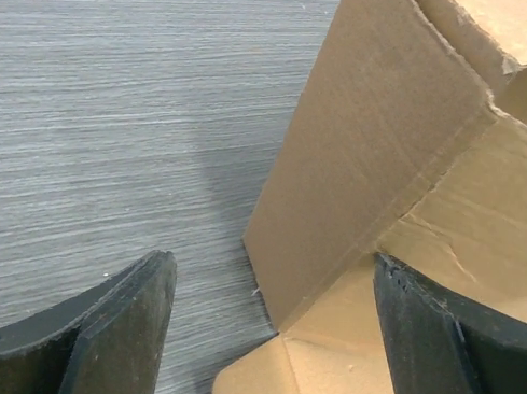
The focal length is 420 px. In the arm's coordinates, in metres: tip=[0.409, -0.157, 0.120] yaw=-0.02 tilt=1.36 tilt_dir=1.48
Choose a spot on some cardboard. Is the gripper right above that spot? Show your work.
Cardboard: pixel (440, 150)
Where the gripper would land: (220, 324)
Gap right in the image ~ 0.023 m
Gap up in the image ~ 0.009 m
Image right, in the arm's axes = (cos(yaw), sin(yaw)) = (cos(-0.02), sin(-0.02)) = (1.000, -0.020)
Image up, in the arm's axes = (-sin(yaw), cos(yaw)) = (0.020, 1.000)
Move = gap right * image right + gap up * image up = 0.023 * (1.000, -0.020) + 0.009 * (0.020, 1.000) = (0.023, 0.009) m
Goal = tip + move = (0.409, -0.157) + (0.023, 0.009) = (0.432, -0.148) m
Length of the move = sqrt(0.023**2 + 0.009**2) = 0.025 m
Lined up (within 0.02 m)? 0.025 >= 0.02, so no
